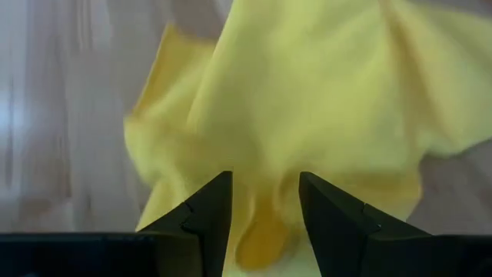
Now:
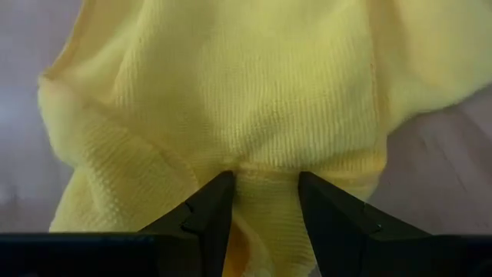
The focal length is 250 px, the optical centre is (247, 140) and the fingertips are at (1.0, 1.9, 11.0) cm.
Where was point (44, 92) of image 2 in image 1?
[129, 127]
